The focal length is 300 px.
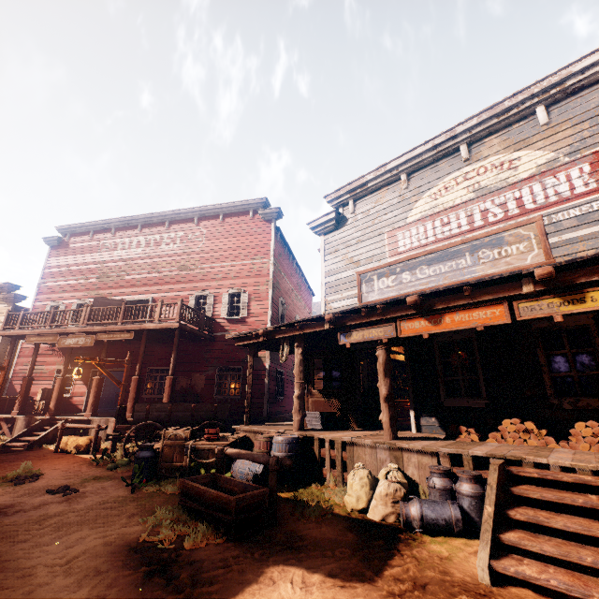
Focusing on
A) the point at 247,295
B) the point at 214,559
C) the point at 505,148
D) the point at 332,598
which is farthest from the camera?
the point at 247,295

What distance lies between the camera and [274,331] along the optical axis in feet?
28.2

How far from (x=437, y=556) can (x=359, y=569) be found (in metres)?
1.03

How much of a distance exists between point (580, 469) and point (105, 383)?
2814 centimetres

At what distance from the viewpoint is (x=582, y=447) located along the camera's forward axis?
16.4 ft

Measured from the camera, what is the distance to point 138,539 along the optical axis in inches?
157

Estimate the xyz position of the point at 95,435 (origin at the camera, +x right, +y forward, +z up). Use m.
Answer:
(-6.83, 10.05, -4.57)

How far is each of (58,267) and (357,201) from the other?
20205mm

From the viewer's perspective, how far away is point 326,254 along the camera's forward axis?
10.8 m

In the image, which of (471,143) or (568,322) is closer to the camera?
(568,322)

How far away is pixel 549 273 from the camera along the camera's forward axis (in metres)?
4.39

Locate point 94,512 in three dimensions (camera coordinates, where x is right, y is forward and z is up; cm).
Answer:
(-336, 492, -350)

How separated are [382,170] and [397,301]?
5288 millimetres

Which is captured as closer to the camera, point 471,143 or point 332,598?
point 332,598

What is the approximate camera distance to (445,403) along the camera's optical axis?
22.9ft

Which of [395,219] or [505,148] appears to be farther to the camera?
[395,219]

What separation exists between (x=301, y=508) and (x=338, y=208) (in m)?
9.19

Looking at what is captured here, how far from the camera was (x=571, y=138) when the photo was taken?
6.61 metres

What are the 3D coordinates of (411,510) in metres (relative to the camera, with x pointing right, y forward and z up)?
(1.62, 4.33, -3.05)

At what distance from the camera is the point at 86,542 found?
154 inches

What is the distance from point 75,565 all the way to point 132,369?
14385mm

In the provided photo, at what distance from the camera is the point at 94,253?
1945cm

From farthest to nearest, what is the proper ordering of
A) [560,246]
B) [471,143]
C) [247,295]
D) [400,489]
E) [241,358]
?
[247,295]
[241,358]
[471,143]
[560,246]
[400,489]
